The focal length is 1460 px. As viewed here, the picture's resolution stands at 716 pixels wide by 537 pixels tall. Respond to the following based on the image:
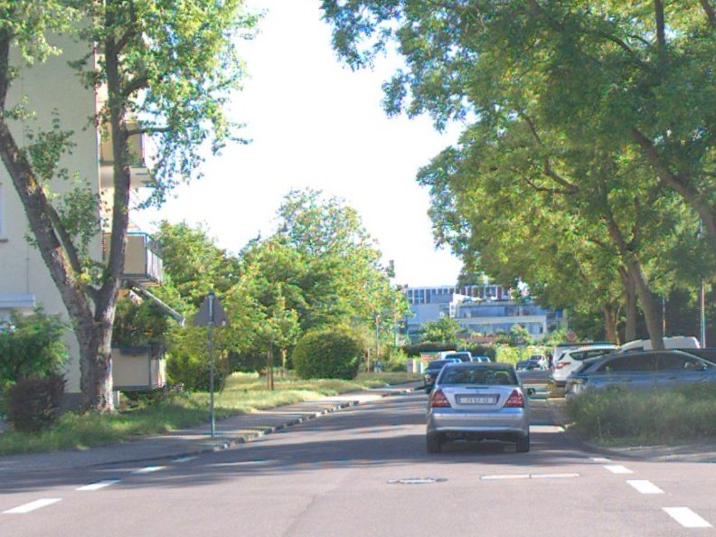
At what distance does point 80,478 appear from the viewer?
21.2 metres

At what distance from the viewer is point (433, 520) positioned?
13.7 m

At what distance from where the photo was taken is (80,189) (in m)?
38.1

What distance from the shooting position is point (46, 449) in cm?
2649

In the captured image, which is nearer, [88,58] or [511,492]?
[511,492]

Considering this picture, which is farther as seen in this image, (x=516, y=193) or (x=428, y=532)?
(x=516, y=193)

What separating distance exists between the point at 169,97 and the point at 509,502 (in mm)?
21479

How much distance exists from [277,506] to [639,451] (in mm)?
9489

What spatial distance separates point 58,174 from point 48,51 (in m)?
7.15

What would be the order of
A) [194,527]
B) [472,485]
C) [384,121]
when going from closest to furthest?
[194,527] < [472,485] < [384,121]

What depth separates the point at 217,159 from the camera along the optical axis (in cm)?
3614

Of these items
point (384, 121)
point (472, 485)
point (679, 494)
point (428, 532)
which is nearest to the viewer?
point (428, 532)

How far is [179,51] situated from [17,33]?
5439mm

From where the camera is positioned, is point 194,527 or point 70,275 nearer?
point 194,527

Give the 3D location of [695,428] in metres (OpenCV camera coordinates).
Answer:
(5.73, 2.58, 24.32)

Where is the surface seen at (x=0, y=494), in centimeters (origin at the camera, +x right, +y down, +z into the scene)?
(-451, 275, 1887)

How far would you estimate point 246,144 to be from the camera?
119 feet

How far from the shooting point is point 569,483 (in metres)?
17.0

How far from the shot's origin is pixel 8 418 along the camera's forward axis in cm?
2916

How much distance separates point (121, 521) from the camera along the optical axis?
1462 cm

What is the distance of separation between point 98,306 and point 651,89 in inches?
578

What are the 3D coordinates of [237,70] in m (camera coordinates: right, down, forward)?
(-2.95, -4.65, 36.93)

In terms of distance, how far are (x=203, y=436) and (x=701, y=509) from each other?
66.6 feet
